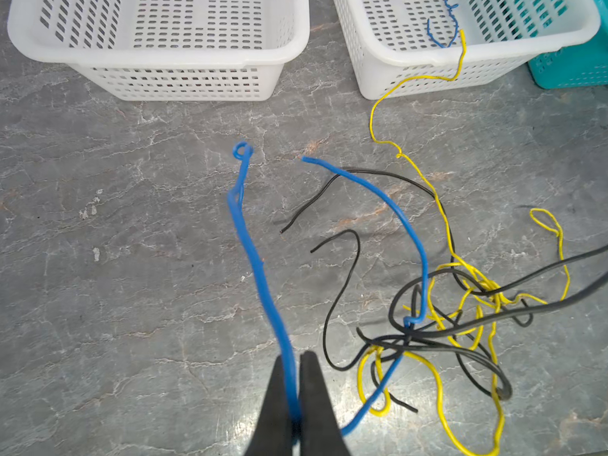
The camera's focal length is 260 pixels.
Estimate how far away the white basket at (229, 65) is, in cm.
22.3
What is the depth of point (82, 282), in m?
0.280
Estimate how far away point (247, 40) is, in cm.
36.0
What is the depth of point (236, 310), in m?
0.283
